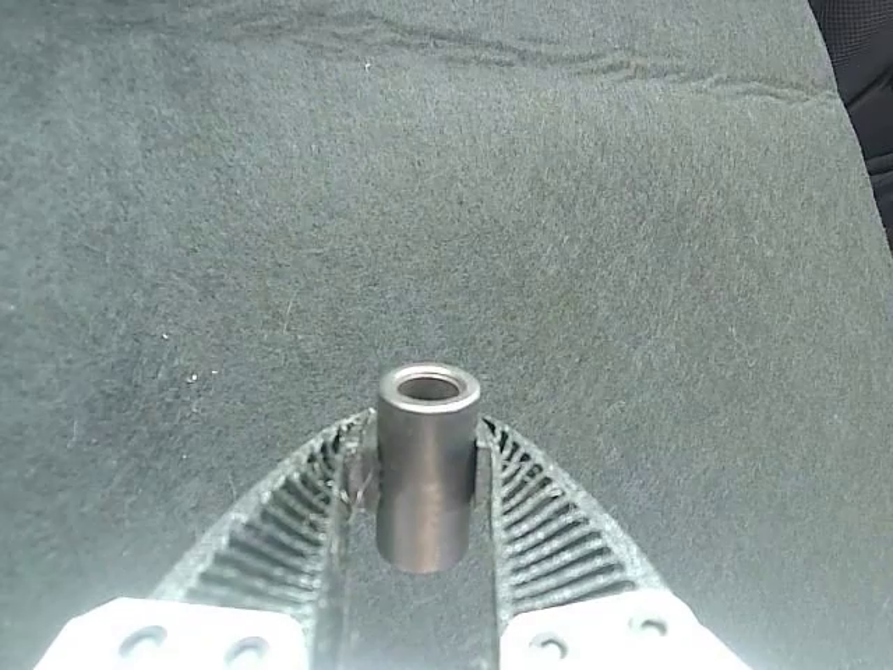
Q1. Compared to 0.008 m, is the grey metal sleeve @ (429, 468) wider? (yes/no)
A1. Yes

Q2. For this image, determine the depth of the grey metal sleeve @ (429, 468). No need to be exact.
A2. 0.12 m

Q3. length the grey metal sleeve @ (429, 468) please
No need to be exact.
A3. 0.04 m

